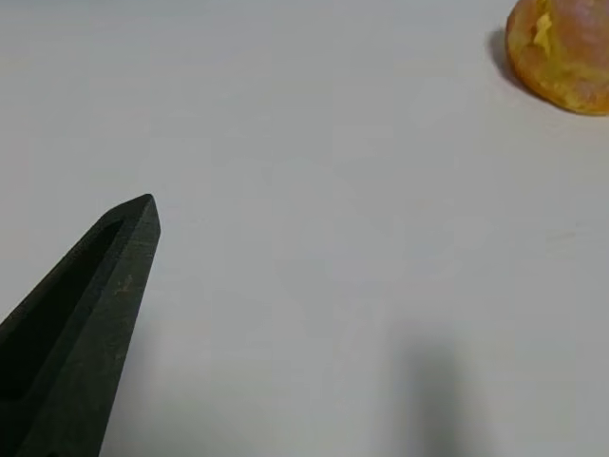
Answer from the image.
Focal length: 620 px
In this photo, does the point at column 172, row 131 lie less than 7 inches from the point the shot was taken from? no
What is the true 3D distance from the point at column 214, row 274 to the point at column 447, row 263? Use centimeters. 8.9 centimeters
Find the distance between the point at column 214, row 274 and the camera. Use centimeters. It's about 22.4 centimeters away.
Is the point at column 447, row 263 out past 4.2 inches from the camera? yes
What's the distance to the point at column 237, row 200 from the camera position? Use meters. The camera is 0.250 meters from the point at column 237, row 200.
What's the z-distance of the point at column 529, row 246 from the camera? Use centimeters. That's 24.6 centimeters.
